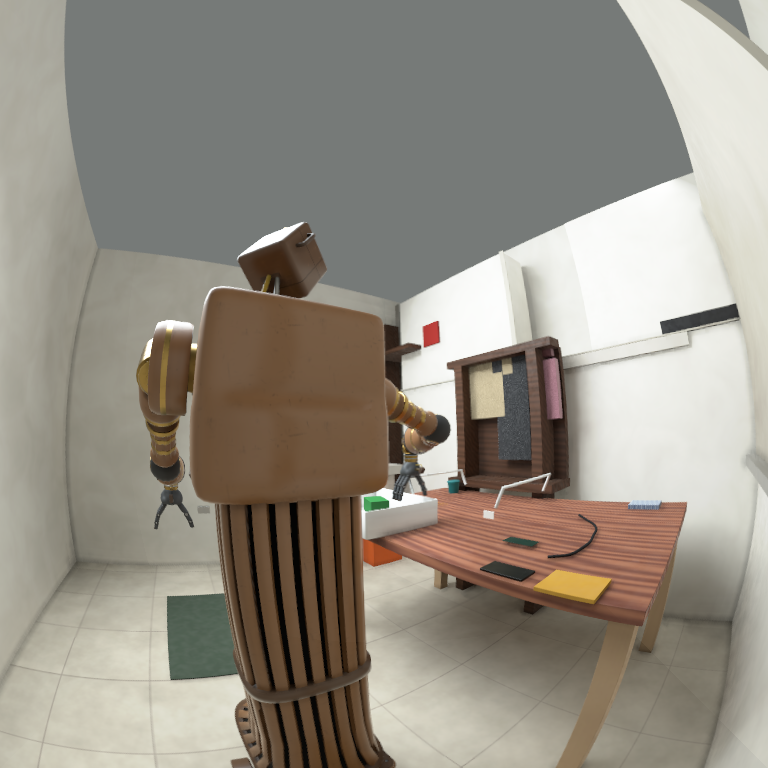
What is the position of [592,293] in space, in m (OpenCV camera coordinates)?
(1.256, -0.545, 1.659)

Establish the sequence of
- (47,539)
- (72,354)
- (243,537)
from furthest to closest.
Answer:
(72,354), (47,539), (243,537)

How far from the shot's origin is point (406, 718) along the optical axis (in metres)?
0.782

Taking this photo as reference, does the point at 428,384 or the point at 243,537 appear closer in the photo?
the point at 243,537

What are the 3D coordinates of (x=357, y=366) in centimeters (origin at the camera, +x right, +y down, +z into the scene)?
(-4.5, -3.0, 55.4)

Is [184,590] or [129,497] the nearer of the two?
[184,590]

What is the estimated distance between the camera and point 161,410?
561mm

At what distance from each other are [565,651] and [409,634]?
0.836 m

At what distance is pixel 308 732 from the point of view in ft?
1.199

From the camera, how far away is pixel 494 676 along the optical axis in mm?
987

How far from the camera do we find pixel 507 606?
1626 millimetres

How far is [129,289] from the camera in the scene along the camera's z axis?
212.6 cm

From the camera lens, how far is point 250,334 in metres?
0.456

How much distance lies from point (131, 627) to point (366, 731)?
1.574 m

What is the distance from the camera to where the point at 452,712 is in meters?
0.795

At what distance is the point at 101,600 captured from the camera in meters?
1.192

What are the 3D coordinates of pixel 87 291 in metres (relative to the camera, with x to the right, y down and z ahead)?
(-2.487, -0.776, 1.891)

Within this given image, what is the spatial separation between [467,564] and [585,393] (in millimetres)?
1355

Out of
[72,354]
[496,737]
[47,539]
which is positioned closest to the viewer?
[496,737]

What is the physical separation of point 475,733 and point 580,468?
4.929ft

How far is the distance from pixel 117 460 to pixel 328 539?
8.195ft

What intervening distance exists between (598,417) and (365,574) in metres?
2.029

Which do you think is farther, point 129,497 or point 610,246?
point 129,497
